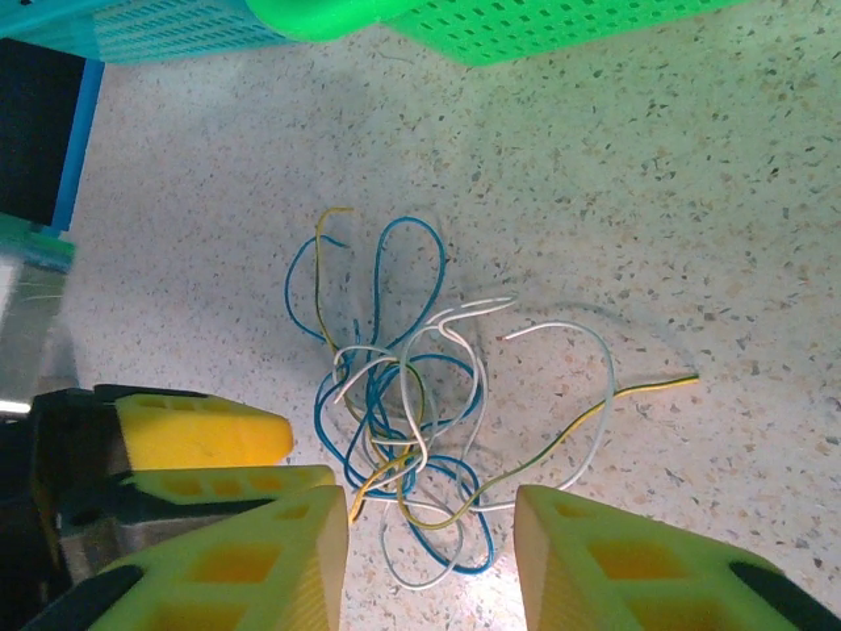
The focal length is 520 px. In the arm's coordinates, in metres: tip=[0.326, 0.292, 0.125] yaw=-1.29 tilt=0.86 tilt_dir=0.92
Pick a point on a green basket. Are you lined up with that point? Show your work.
Green basket: at (475, 32)
Going straight down, the gripper lands at: (609, 466)
Offset right in the image ≈ -0.021 m
Offset up in the image ≈ 0.154 m
Image right, in the arm's axes = (cos(yaw), sin(yaw)) = (cos(-1.29), sin(-1.29)) = (0.277, -0.961)
Image up, in the arm's axes = (-sin(yaw), cos(yaw)) = (0.961, 0.277)
Move = offset right · image right + offset up · image up = -0.021 · (0.277, -0.961) + 0.154 · (0.961, 0.277) = (0.142, 0.063) m
Goal = tip + move = (0.326, 0.292) + (0.142, 0.063) = (0.468, 0.355) m
Distance to move = √(0.142² + 0.063²) = 0.155 m
Lined up (within 0.02 m)? 0.155 ≥ 0.02, so no
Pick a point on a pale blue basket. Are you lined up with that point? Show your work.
Pale blue basket: at (129, 32)
Going straight down, the gripper lands at: (609, 466)
Offset right in the image ≈ -0.256 m
Offset up in the image ≈ 0.259 m
Image right, in the arm's axes = (cos(yaw), sin(yaw)) = (cos(-1.29), sin(-1.29)) = (0.277, -0.961)
Image up, in the arm's axes = (-sin(yaw), cos(yaw)) = (0.961, 0.277)
Move = offset right · image right + offset up · image up = -0.256 · (0.277, -0.961) + 0.259 · (0.961, 0.277) = (0.178, 0.318) m
Goal = tip + move = (0.326, 0.292) + (0.178, 0.318) = (0.504, 0.610) m
Distance to move = √(0.178² + 0.318²) = 0.364 m
Lined up (within 0.02 m)? 0.364 ≥ 0.02, so no
